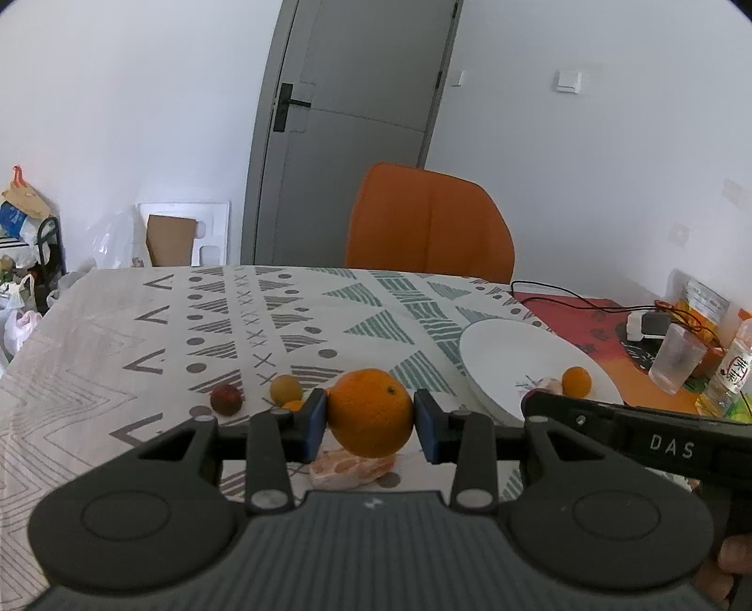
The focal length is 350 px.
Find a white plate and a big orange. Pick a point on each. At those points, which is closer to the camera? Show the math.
White plate: pixel (505, 357), depth ≈ 39.0 cm
Big orange: pixel (369, 408), depth ≈ 12.6 cm
Compare the depths: 12.6 < 39.0
Answer: big orange
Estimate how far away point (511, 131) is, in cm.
115.5
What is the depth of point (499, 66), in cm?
114.7
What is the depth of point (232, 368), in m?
0.29
